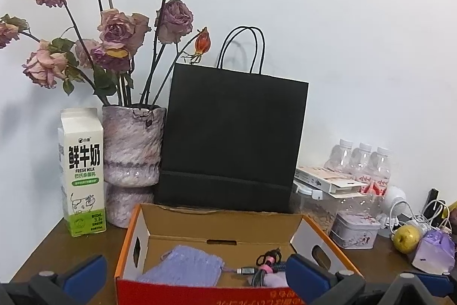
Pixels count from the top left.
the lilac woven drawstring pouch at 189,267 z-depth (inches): 16.6
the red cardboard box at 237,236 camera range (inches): 21.1
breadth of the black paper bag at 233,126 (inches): 9.8
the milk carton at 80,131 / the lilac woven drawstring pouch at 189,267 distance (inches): 11.3
